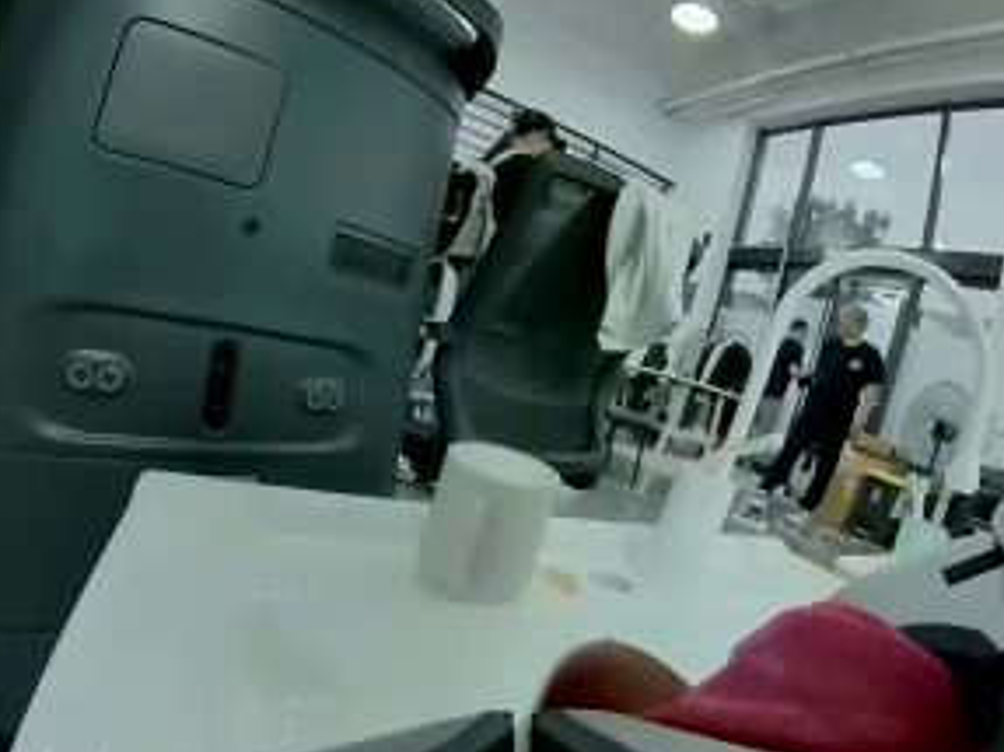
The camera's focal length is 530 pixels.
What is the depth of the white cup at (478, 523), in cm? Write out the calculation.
Actual size: about 8.2 cm
Edge pixels: (431, 507), (544, 545)
Apparent size = sqrt((544 - 431)^2 + (545 - 507)^2) = 119 px
Depth = focal length * actual size / apparent size = 530 * 8.2 / 119 = 36.5 cm
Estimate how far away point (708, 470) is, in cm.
46.8
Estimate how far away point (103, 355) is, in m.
0.398
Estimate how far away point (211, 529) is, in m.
0.315
